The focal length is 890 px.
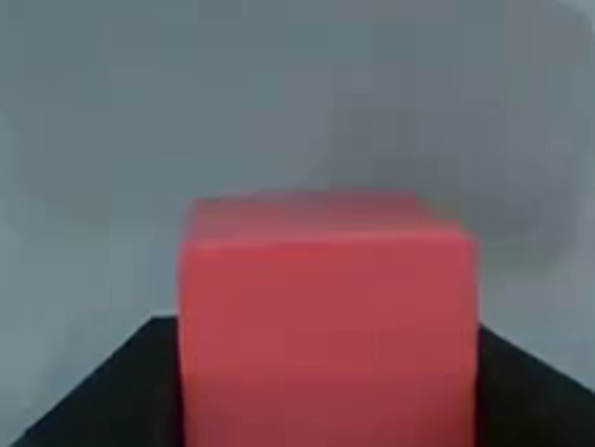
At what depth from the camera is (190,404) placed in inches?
3.37

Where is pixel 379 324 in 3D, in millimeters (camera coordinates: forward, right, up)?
(86, 8, -10)

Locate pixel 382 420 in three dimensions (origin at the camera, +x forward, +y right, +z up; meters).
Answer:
(0.087, 0.008, -0.019)

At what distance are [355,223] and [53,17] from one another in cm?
6.2

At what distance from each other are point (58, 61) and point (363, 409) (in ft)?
0.241

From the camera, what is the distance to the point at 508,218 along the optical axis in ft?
0.433

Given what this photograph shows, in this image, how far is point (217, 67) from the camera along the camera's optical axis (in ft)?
0.422

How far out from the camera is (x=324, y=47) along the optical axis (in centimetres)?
12.7

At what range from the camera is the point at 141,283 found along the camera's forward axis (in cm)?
13.9

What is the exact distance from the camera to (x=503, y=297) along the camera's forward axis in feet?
0.442

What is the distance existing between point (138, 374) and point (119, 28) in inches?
2.46

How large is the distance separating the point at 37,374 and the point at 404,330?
81 millimetres

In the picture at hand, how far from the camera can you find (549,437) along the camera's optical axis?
0.244 ft

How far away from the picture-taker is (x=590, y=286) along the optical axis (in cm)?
13.3

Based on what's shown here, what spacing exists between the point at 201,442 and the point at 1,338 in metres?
0.070

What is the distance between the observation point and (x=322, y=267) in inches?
3.33

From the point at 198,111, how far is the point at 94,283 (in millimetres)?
33

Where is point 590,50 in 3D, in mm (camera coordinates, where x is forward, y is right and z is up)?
(124, 41, 24)
